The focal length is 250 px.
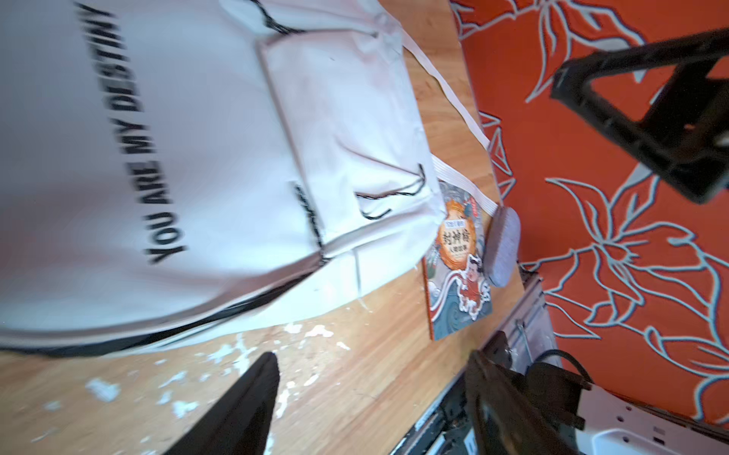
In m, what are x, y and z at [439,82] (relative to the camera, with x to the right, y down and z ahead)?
(0.129, -0.239, 0.472)

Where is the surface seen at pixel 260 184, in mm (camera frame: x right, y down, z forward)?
(-100, -31, 235)

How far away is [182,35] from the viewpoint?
0.697ft

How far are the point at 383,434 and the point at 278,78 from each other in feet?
1.33

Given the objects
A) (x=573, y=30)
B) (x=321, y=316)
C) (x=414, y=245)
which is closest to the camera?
(x=321, y=316)

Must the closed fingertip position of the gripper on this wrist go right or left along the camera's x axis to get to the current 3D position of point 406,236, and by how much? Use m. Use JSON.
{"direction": "right", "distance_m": 0.046}

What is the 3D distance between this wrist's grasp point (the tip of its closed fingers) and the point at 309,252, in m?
0.17

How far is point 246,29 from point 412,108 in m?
0.21

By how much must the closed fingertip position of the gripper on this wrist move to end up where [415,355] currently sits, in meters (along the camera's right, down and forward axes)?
(0.068, 0.133, 0.272)

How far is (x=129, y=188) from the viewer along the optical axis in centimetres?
17.4

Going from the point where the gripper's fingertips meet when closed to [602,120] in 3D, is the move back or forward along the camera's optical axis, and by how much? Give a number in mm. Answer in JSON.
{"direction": "forward", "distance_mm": 33}

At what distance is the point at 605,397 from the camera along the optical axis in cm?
31.7

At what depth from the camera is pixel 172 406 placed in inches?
8.21

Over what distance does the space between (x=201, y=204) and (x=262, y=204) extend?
0.156 ft

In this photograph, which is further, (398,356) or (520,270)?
(520,270)

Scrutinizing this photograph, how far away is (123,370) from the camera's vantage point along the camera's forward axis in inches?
7.64

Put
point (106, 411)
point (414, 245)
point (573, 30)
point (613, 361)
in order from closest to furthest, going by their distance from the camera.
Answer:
point (106, 411)
point (414, 245)
point (573, 30)
point (613, 361)

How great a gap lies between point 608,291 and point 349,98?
630mm

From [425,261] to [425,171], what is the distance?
0.13 m

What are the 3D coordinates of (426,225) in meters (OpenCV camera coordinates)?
(0.076, 0.006, 0.333)

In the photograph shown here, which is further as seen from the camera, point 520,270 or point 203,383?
point 520,270

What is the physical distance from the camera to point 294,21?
27.7cm

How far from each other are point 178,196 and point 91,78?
8.5 centimetres

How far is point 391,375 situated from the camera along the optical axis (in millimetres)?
338

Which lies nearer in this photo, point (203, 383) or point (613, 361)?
point (203, 383)

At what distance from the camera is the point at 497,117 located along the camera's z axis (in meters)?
0.59

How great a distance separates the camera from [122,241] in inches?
6.45
